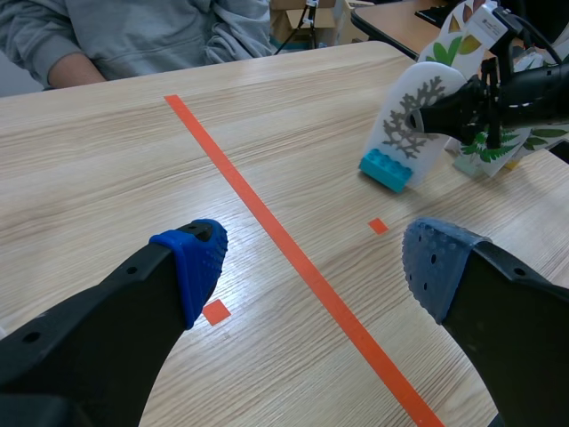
length the small blue brick at x=376, y=165 please
(in millimeters) Answer: Around 63 mm.
How wide is the small blue brick at x=376, y=165 where the fingers would close on it (millimeters)? Answer: Around 32 mm.
